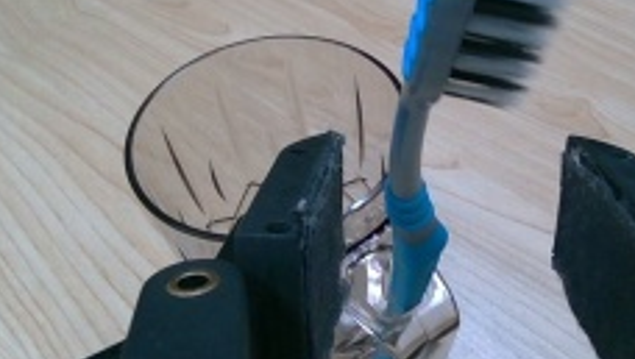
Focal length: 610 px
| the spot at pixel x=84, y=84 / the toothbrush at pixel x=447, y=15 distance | 31.3cm |
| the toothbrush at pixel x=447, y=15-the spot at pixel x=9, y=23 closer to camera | the toothbrush at pixel x=447, y=15 |
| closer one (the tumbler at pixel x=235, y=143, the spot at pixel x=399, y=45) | the tumbler at pixel x=235, y=143 |
